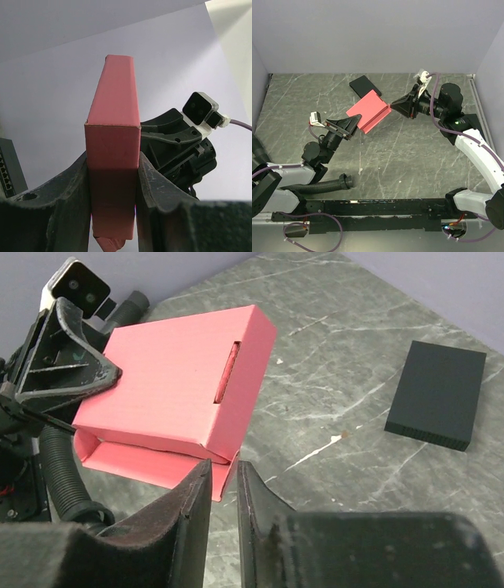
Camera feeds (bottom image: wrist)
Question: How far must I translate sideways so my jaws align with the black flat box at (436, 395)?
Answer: Probably 27.4 cm right.

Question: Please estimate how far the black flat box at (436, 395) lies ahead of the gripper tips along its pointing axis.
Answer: 24.6 cm forward.

